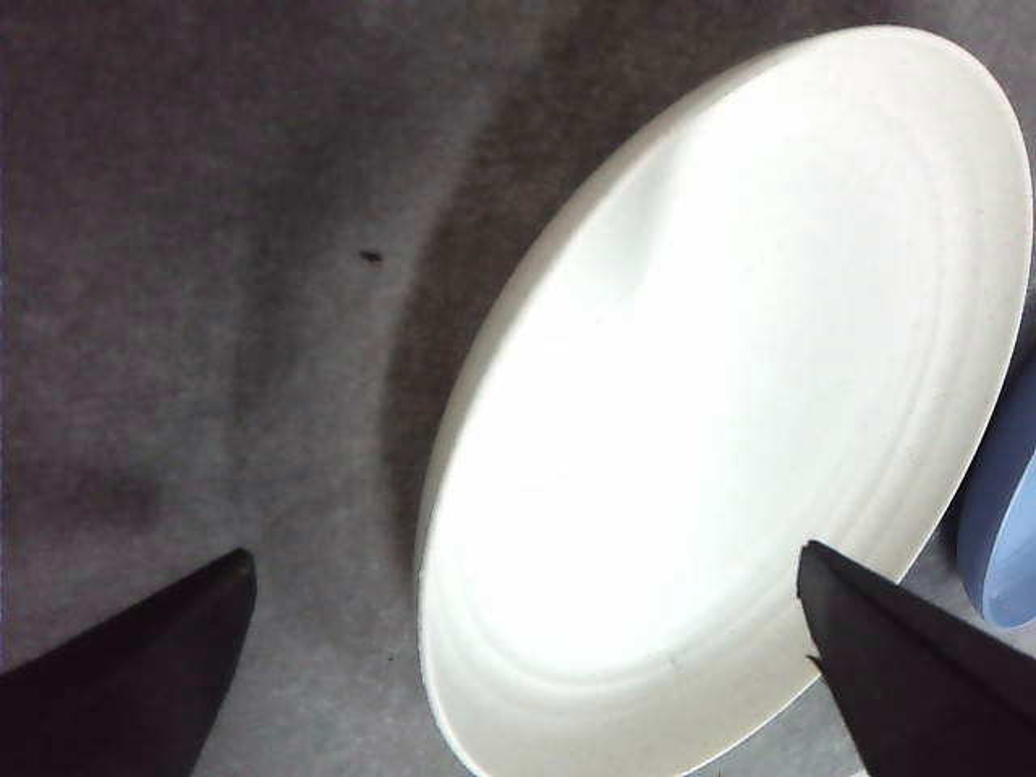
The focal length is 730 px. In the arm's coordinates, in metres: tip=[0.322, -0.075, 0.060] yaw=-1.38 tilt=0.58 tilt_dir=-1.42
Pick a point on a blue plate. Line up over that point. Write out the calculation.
Blue plate: at (997, 517)
Going straight down, the gripper lands at: (424, 465)
Gap right in the image ≈ 0.239 m
Gap up in the image ≈ -0.086 m
Image right, in the arm's axes = (cos(yaw), sin(yaw)) = (cos(-1.38), sin(-1.38)) = (0.190, -0.982)
Image up, in the arm's axes = (-sin(yaw), cos(yaw)) = (0.982, 0.190)
Move = gap right × image right + gap up × image up = 0.239 × (0.190, -0.982) + (-0.086) × (0.982, 0.190) = (-0.039, -0.251) m
Target = tip + move = (0.322, -0.075) + (-0.039, -0.251) = (0.283, -0.326) m
Length of the move = √((-0.039)² + (-0.251)²) = 0.254 m
Already lined up (within 0.02 m)? 0.254 ≥ 0.02, so no
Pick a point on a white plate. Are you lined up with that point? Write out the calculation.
White plate: at (742, 355)
Going straight down, the gripper lands at: (424, 465)
Gap right in the image ≈ 0.094 m
Gap up in the image ≈ 0.007 m
Image right, in the arm's axes = (cos(yaw), sin(yaw)) = (cos(-1.38), sin(-1.38)) = (0.190, -0.982)
Image up, in the arm's axes = (-sin(yaw), cos(yaw)) = (0.982, 0.190)
Move = gap right × image right + gap up × image up = 0.094 × (0.190, -0.982) + 0.007 × (0.982, 0.190) = (0.025, -0.091) m
Target = tip + move = (0.322, -0.075) + (0.025, -0.091) = (0.347, -0.166) m
Length of the move = √(0.025² + (-0.091)²) = 0.094 m
Lined up (within 0.02 m)? 0.094 ≥ 0.02, so no
